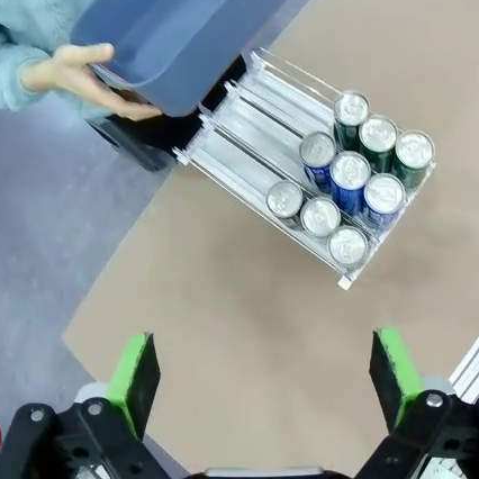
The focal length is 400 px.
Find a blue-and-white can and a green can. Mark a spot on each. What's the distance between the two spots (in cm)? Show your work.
Blue-and-white can: at (349, 169), depth ~ 51.8 cm
Green can: at (377, 133), depth ~ 51.9 cm
Offset in the image plane ~ 6.3 cm
Depth offset = 51.9 - 51.8 = 0.1 cm
Total distance = sqrt(offset in the image plane**2 + depth offset**2) = sqrt(6.3**2 + 0.1**2) = 6.3 cm
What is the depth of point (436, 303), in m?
0.588
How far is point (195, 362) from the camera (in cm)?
65.9
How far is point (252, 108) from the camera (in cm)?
71.9
